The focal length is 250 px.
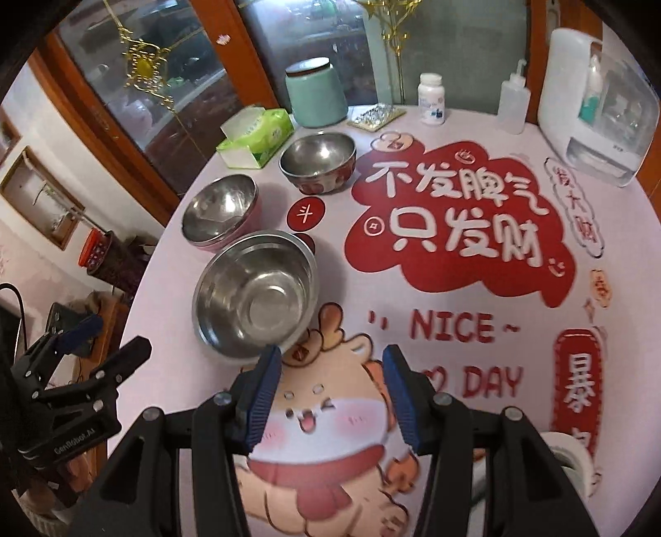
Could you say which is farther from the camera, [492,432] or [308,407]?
[308,407]

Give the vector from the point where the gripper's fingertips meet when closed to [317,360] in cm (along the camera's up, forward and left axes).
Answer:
(-4.2, 12.5, 1.6)

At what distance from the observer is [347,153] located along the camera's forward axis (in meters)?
0.319

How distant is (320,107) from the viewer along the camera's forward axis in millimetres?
404

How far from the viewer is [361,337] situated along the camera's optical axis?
25.4cm

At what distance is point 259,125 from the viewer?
402 mm

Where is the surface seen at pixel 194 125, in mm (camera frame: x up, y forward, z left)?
(550, 651, 473)

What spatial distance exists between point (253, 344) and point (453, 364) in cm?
21.6

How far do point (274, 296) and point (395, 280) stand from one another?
14.1 cm

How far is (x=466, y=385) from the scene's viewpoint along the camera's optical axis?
20.8 centimetres

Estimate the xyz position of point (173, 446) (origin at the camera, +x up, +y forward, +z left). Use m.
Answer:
(-0.056, 0.061, 0.055)

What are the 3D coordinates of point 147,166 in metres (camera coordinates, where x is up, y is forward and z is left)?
(0.502, 0.774, 0.784)

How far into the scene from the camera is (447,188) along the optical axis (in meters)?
0.313

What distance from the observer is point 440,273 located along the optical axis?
264 mm

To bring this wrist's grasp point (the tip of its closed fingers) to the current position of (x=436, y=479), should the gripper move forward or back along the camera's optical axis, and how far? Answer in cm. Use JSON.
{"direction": "back", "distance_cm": 8.4}

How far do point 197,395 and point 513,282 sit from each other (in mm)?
405

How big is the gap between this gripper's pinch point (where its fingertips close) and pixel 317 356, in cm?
13.3

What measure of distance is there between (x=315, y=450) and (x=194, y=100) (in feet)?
3.136

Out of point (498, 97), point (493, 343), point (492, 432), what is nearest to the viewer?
point (492, 432)

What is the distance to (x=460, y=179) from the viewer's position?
316 millimetres

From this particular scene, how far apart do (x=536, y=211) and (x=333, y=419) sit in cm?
38.1

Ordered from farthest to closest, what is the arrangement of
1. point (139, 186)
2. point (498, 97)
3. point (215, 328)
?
1. point (139, 186)
2. point (498, 97)
3. point (215, 328)

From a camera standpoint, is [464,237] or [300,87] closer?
[464,237]

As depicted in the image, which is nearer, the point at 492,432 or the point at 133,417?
the point at 492,432

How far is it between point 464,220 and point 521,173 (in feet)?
0.571

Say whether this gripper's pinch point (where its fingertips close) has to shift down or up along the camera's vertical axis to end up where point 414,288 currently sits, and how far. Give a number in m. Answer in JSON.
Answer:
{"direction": "up", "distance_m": 0.032}

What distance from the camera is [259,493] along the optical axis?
19.8cm
